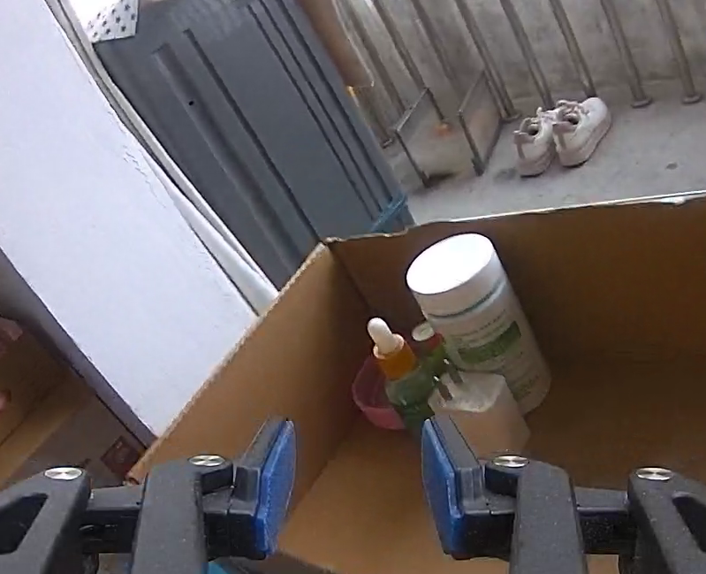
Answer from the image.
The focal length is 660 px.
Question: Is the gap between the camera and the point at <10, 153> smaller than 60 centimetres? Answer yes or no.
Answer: No

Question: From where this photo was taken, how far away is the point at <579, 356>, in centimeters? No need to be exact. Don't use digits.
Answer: Thirty-seven centimetres

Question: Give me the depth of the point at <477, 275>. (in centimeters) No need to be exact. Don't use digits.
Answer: Thirty-three centimetres

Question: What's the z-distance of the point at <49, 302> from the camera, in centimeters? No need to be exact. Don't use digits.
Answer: Ninety-three centimetres

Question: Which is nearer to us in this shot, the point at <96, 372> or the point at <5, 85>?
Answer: The point at <5, 85>

